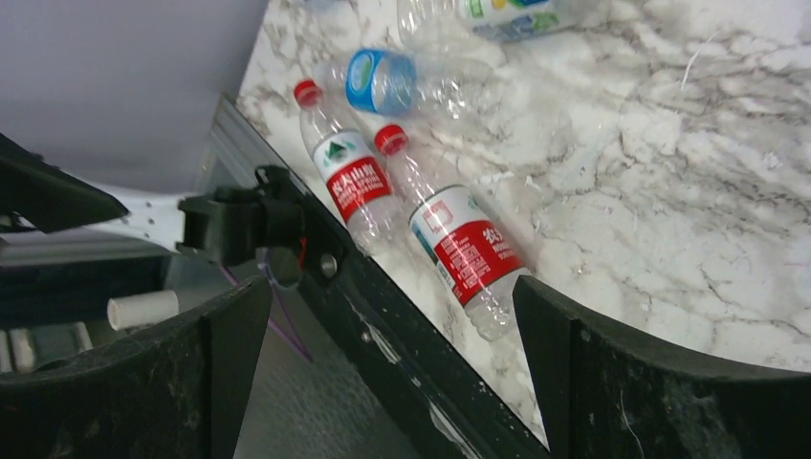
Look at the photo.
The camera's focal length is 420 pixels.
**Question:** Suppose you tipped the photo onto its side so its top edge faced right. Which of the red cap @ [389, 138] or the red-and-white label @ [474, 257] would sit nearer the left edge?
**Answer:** the red-and-white label

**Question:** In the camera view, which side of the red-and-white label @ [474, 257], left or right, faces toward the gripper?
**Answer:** left

